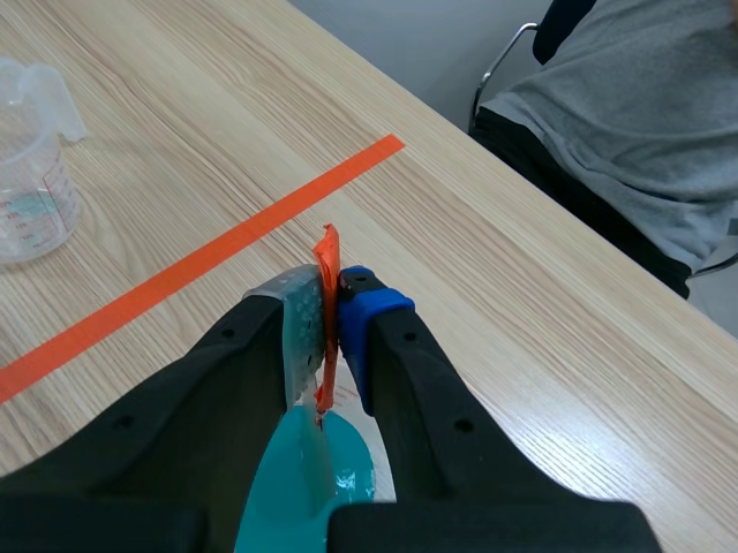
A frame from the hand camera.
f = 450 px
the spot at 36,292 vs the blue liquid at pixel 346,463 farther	The spot at 36,292.
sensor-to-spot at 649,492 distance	29.4 cm.
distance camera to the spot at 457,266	36.1 cm.
